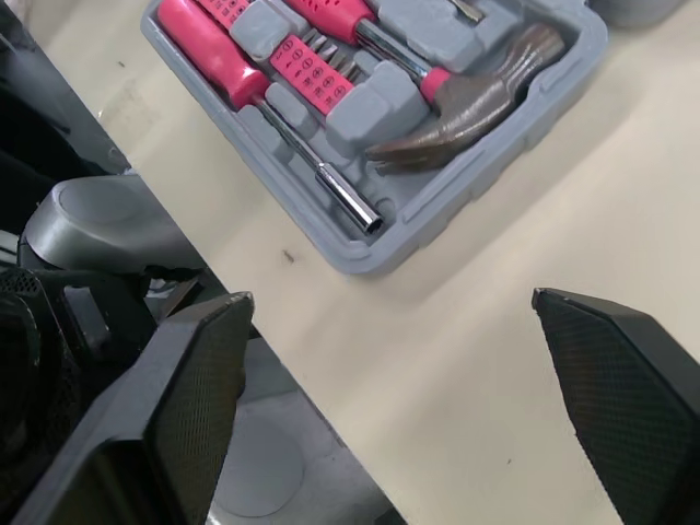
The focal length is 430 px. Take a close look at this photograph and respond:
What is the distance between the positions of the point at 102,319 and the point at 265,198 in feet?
0.42

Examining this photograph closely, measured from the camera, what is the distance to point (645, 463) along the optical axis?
0.213 feet

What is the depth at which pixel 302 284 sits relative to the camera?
17.9cm

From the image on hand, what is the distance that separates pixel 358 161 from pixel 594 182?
8.4cm

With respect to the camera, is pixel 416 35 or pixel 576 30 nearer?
pixel 576 30

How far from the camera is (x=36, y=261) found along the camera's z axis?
1.033 ft

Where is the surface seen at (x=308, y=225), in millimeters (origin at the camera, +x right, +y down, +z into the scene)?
(-16, -14, 162)

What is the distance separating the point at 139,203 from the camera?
0.34m

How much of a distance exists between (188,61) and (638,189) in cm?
20.0

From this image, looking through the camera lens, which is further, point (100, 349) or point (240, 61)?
point (100, 349)

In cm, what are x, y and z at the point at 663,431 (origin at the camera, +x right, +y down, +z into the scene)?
(4.5, 2.4, 6.1)

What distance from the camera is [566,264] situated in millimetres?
144

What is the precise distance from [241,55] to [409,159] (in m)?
0.10

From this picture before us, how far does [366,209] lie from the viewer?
0.16 meters

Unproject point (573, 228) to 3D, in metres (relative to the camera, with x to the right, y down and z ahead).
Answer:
(0.075, -0.012, 0.145)

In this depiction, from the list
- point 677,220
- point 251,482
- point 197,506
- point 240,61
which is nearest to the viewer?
point 197,506

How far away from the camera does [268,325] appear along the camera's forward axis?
17.9 centimetres

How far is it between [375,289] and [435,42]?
98 mm

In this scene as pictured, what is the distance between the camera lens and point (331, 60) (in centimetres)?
18.3

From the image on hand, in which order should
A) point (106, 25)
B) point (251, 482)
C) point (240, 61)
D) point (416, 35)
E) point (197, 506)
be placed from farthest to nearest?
point (106, 25), point (251, 482), point (240, 61), point (416, 35), point (197, 506)

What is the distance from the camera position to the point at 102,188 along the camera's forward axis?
0.34 m

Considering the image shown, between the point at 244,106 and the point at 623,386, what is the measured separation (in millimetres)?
177

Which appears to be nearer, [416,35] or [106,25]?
[416,35]
